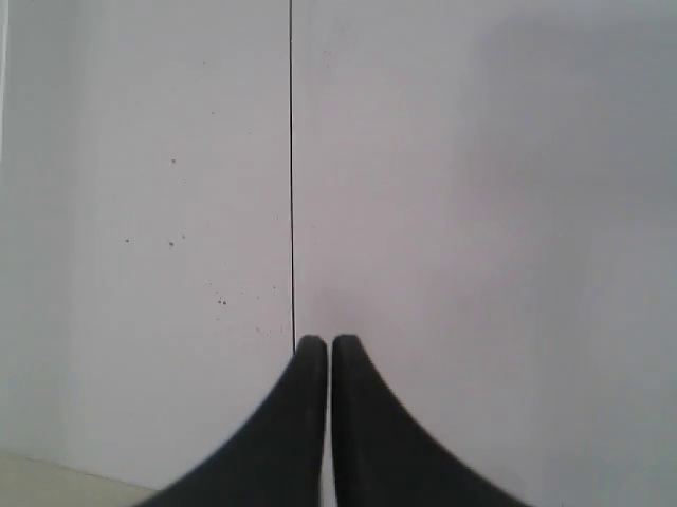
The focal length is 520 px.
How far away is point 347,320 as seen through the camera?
0.739 meters

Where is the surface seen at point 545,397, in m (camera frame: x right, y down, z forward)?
(0.256, 0.204, 0.645)

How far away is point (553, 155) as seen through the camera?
64.1cm

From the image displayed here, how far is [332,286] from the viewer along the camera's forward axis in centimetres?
74.6

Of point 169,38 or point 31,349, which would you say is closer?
point 169,38

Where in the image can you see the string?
(292, 169)

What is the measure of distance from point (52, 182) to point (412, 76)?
657 mm

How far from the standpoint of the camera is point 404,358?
709mm

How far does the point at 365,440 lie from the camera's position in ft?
0.246

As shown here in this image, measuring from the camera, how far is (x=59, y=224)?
3.044 ft

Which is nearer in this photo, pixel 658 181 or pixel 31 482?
pixel 658 181

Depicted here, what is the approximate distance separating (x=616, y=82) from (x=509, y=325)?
1.039 ft

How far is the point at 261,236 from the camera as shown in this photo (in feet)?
2.571

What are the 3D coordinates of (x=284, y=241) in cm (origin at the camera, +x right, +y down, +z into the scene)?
(-7.8, 1.5, 77.0)

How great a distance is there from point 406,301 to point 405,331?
4.0 centimetres

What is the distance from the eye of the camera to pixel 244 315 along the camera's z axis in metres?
0.797

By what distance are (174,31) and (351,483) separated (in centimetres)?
88.8

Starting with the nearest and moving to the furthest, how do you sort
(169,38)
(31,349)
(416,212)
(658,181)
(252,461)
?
(252,461) < (658,181) < (416,212) < (169,38) < (31,349)
